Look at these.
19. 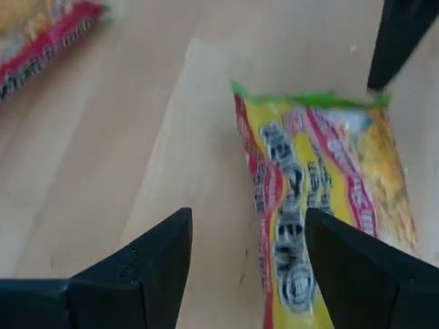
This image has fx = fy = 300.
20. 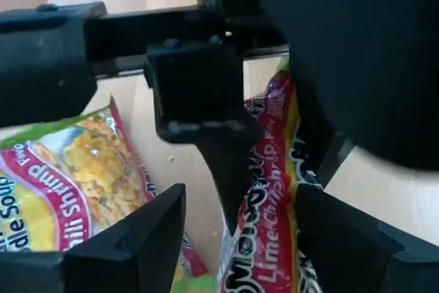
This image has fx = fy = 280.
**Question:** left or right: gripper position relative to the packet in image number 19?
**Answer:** left

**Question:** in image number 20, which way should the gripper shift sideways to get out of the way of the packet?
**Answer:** right

